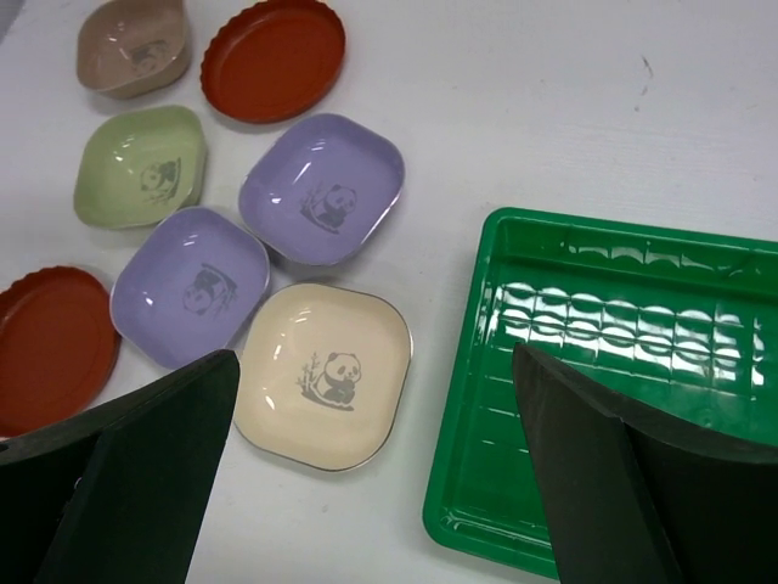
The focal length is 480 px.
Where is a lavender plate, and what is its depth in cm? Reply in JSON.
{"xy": [325, 185], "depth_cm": 48.1}
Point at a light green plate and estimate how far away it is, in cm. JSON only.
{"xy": [141, 169], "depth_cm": 53.7}
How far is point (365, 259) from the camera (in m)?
0.449
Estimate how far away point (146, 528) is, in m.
0.094
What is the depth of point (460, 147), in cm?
46.6
